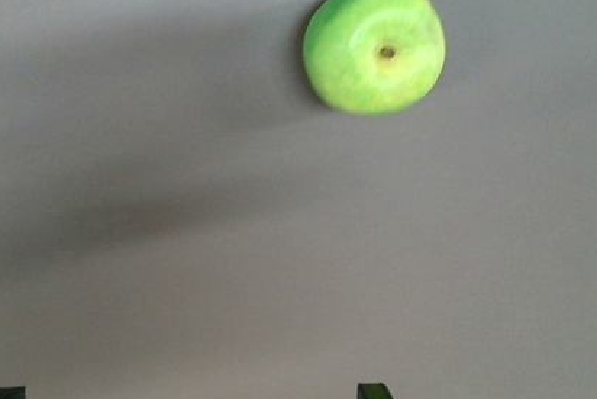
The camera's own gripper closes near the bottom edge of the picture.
(1) Left or right of the claw is the green apple?
Solution: right
(2) Distance from the jaw tips to the green apple along the approach axis?
Solution: approximately 17.1 centimetres
